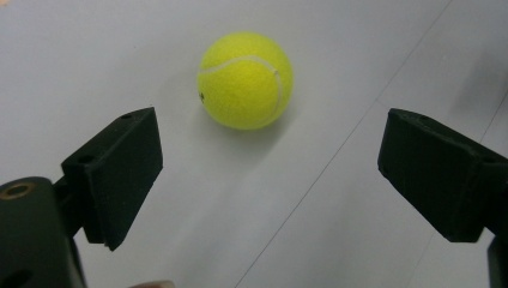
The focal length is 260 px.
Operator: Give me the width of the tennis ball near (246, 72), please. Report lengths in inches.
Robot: 2.3 in.
